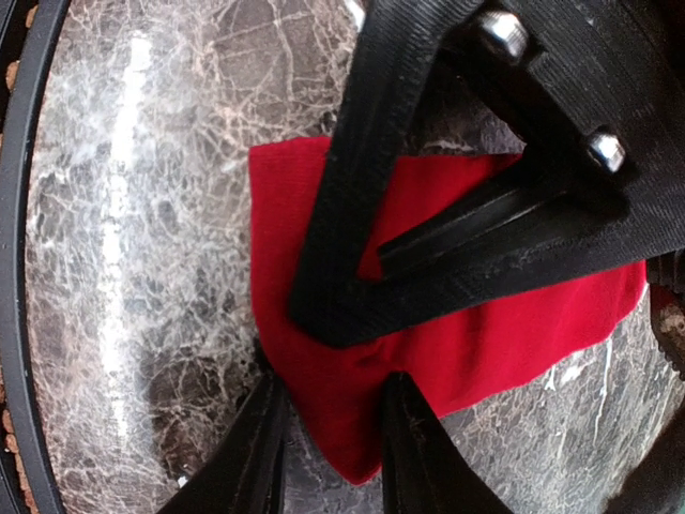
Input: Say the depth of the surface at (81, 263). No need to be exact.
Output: 7 cm
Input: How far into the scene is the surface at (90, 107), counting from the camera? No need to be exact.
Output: 7 cm
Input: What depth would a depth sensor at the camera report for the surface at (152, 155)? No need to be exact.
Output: 8 cm
